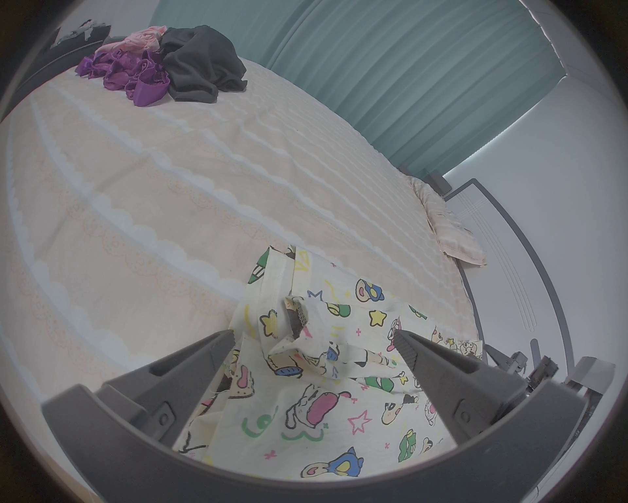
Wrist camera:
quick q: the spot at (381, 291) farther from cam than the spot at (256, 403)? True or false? true
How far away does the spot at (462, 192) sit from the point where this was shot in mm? Close to 996 millimeters.
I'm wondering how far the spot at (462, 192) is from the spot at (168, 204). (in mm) Somewhere around 1609 millimeters.
